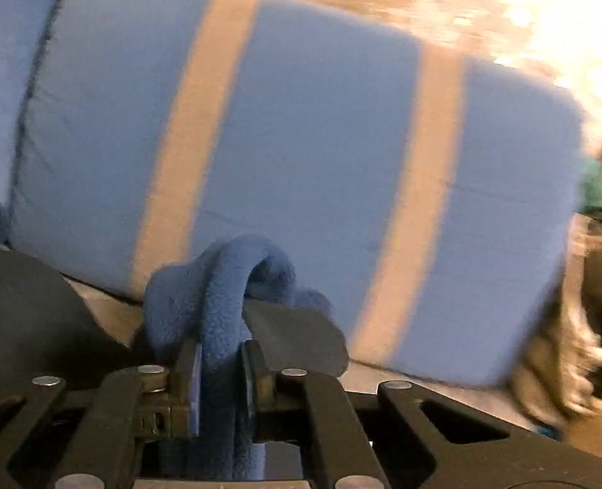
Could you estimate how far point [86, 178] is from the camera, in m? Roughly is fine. 0.40
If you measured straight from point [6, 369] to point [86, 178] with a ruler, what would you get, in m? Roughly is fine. 0.19
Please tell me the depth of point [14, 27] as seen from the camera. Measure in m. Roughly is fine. 0.39
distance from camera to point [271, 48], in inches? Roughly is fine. 16
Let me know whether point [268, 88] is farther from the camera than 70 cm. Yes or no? no
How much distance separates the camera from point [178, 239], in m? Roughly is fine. 0.41
